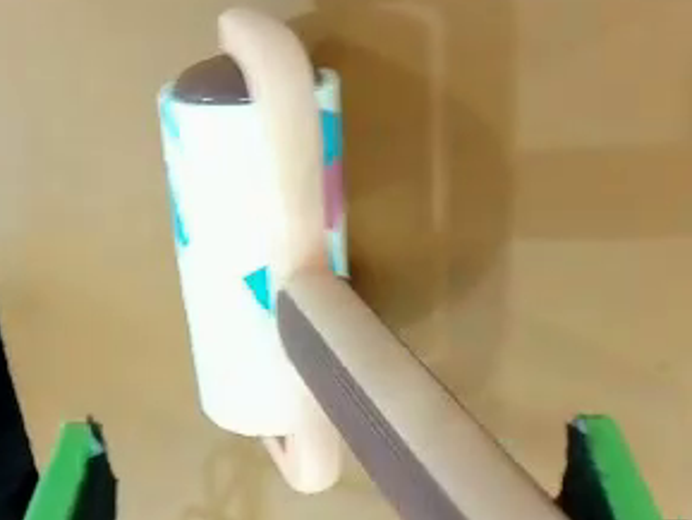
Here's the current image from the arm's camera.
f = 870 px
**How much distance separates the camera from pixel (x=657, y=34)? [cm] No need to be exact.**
21cm

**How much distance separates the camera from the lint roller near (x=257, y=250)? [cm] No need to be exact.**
23cm

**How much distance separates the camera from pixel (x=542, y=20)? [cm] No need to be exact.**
22cm

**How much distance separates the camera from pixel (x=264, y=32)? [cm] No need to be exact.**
21cm

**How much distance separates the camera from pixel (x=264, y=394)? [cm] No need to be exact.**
25cm

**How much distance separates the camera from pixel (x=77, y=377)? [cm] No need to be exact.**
38cm

